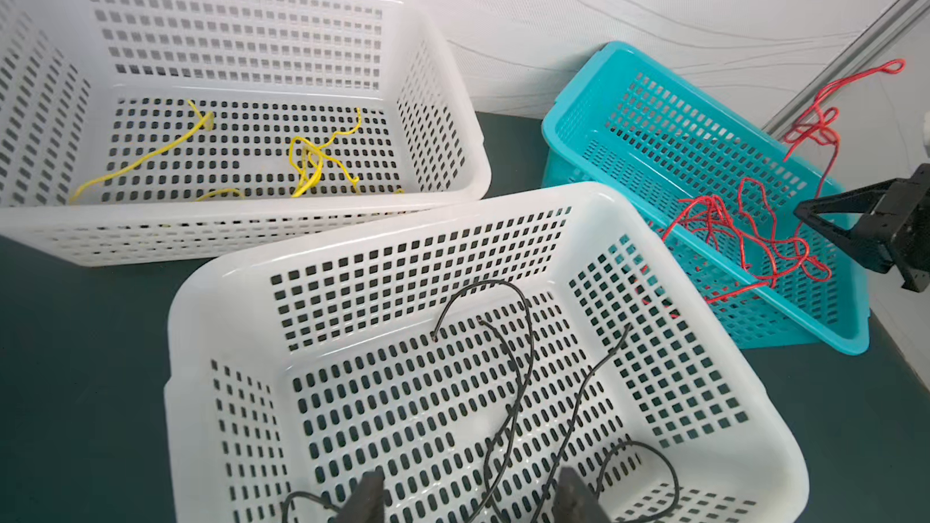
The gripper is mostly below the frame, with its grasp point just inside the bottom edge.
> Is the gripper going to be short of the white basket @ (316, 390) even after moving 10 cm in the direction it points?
Yep.
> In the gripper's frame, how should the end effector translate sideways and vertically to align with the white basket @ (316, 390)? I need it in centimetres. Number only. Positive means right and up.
[-11.6, -11.7]
